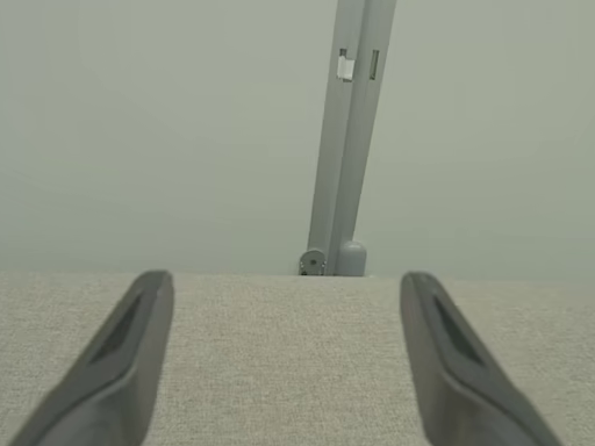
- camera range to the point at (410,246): 81.6 centimeters
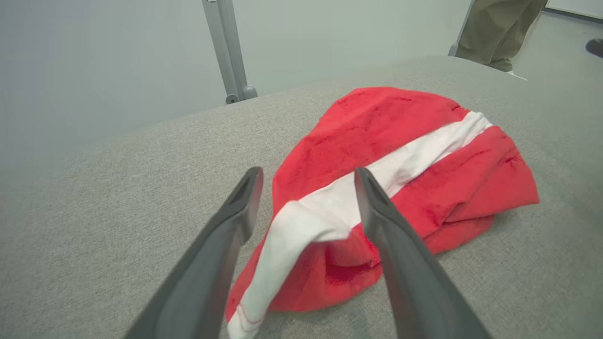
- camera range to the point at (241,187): 9.1 centimeters
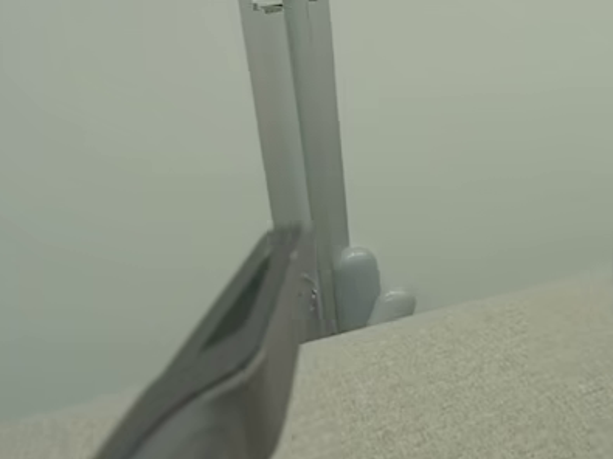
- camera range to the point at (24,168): 58.3 centimeters
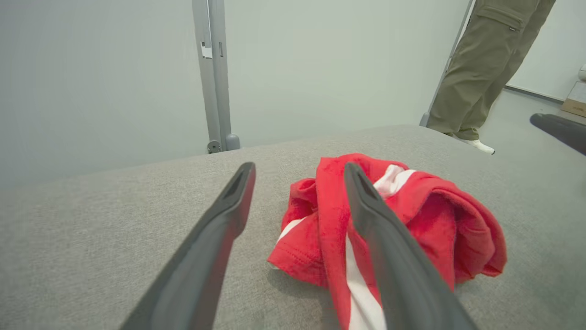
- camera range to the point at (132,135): 55.1 centimeters
